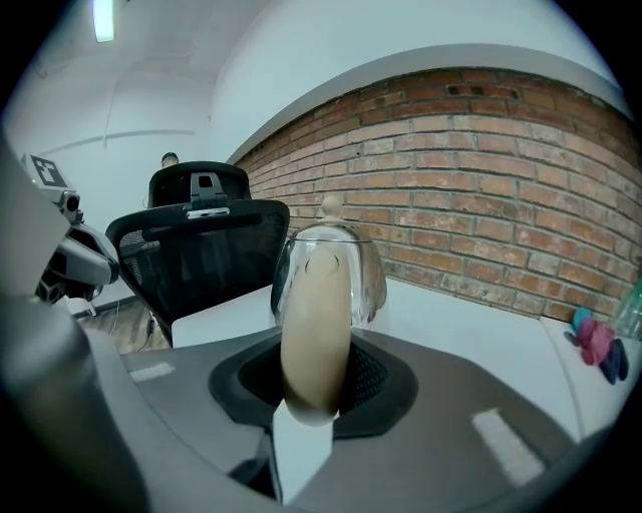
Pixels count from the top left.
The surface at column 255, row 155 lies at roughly 100.4 cm from the camera.
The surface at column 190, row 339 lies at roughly 23.4 cm from the camera.
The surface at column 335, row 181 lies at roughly 59.2 cm from the camera.
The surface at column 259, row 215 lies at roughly 41.2 cm from the camera.
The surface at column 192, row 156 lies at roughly 148.9 cm from the camera.
